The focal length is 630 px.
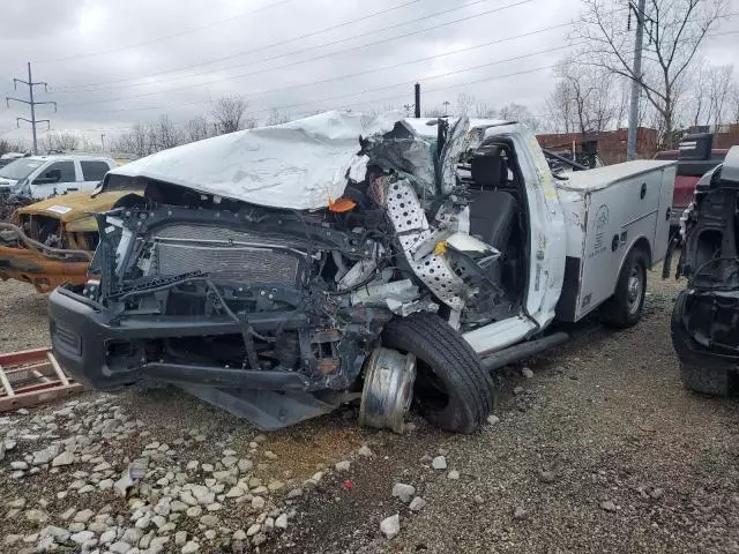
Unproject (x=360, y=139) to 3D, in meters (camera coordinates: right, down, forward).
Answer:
(-0.05, -0.75, 3.41)

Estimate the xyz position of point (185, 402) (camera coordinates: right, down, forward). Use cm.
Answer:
(-120, 81, 409)

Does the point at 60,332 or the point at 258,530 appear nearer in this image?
the point at 258,530

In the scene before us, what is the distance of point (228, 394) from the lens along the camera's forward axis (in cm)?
353

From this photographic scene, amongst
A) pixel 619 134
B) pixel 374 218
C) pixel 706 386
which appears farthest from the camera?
pixel 619 134

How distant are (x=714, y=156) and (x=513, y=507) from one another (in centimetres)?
965

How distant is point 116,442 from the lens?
3.60 meters

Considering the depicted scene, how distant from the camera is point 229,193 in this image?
10.5 ft

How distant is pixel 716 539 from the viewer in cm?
263

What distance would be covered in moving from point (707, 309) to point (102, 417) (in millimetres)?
3740

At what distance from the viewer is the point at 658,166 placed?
19.0 feet

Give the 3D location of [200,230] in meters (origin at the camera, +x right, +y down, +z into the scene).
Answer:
(-0.92, -0.25, 3.41)

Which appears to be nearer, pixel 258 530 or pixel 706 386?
pixel 258 530

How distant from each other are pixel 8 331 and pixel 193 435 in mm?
3487

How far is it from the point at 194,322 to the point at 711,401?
327 centimetres

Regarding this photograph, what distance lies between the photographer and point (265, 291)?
3240 millimetres

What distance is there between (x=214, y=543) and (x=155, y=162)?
203 cm

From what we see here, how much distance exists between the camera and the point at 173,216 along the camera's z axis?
3441 millimetres

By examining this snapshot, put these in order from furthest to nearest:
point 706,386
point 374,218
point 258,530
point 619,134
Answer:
point 619,134 → point 706,386 → point 374,218 → point 258,530

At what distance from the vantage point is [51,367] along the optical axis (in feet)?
15.8

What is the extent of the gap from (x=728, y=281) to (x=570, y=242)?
109 cm

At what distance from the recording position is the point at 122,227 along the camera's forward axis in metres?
3.49

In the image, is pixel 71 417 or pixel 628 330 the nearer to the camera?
pixel 71 417
